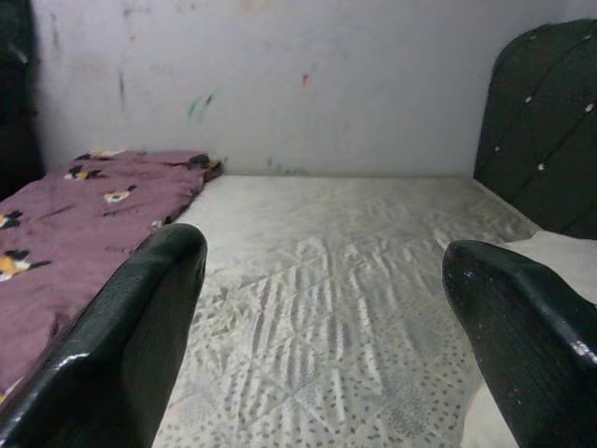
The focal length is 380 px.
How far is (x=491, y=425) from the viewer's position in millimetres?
428

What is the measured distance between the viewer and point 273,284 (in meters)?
0.831

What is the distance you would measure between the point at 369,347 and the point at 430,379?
109 millimetres

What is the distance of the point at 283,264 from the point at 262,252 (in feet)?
0.264

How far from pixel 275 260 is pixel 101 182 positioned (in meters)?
0.820

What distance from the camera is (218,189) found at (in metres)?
1.419

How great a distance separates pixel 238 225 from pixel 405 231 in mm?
485

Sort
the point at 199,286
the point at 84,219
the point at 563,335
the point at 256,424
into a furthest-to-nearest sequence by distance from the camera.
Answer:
the point at 84,219 > the point at 256,424 > the point at 199,286 > the point at 563,335

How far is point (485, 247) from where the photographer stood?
9.1cm

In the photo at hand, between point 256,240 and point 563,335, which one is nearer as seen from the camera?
point 563,335

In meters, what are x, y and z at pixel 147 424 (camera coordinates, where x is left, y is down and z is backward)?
(0.029, 0.038, -0.070)

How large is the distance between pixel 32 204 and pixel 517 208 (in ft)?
5.060

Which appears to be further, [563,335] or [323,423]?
[323,423]

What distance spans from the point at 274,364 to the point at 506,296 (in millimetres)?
592

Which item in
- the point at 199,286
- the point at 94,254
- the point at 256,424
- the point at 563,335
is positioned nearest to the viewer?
the point at 563,335

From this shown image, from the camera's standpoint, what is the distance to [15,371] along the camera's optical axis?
0.561 m

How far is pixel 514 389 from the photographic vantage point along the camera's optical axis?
7.3 cm

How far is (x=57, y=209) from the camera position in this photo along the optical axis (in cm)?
115.1

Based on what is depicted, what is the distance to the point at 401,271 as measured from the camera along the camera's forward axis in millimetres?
888

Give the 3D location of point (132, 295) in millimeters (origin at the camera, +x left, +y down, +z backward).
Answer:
(30, 13, -67)

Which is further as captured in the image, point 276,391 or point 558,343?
point 276,391

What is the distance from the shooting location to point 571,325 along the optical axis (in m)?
0.061

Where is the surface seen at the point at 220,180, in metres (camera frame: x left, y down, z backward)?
(0.320, -0.166, -1.502)
